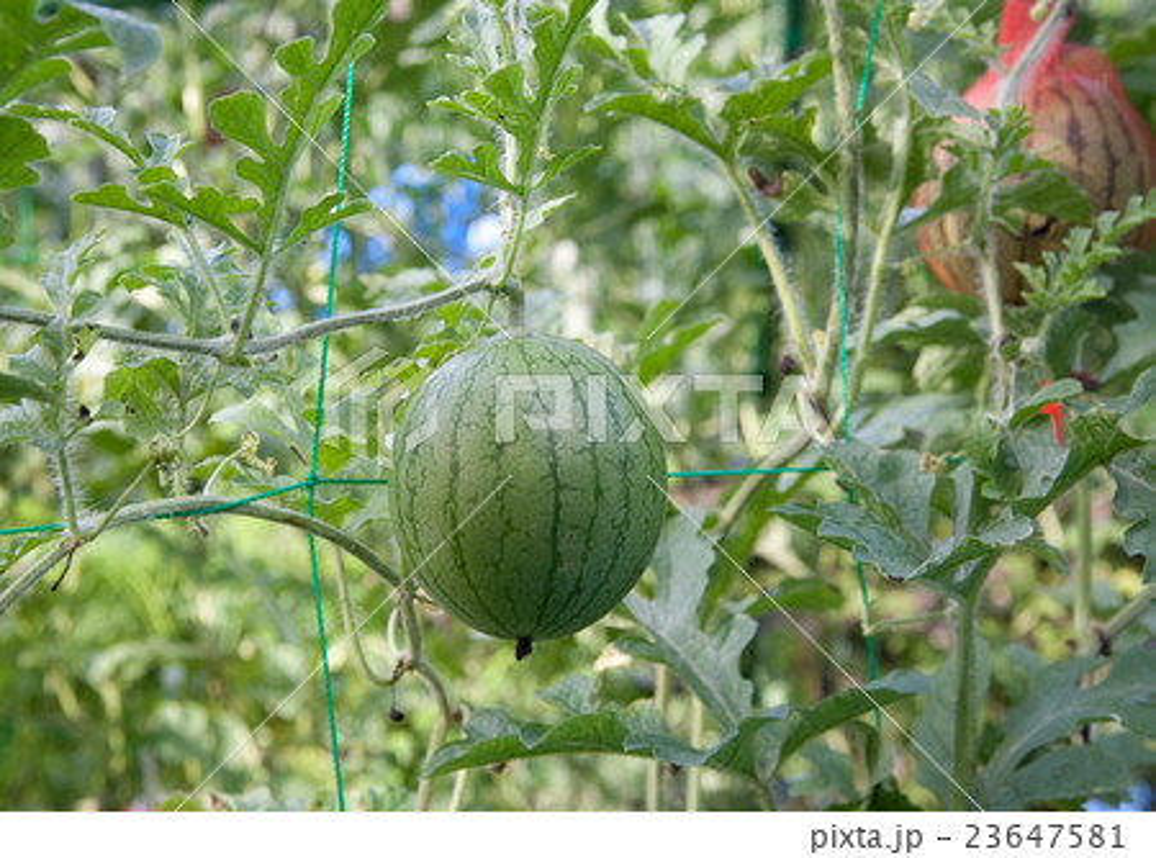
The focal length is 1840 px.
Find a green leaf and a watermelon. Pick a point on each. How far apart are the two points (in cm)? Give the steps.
Green leaf: pixel (561, 738), depth ≈ 73.3 cm
Watermelon: pixel (527, 486), depth ≈ 64.7 cm
Offset across the image ≈ 10.4 cm
Depth offset = 73.3 − 64.7 = 8.6 cm
Total distance = √(offset across the image² + depth offset²) = √(10.4² + 8.6²) = 13.5 cm
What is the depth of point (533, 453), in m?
0.648
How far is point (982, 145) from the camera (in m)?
0.796
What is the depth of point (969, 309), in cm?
88.4
